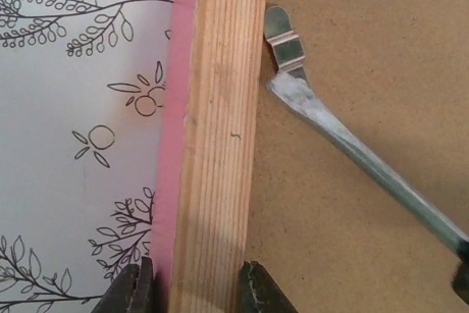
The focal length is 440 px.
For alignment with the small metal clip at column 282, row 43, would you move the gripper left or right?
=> Right, no doubt.
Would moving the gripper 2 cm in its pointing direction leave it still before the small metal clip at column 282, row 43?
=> Yes.
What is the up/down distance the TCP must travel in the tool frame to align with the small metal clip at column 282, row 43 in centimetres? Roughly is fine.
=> Should be 5 cm up.
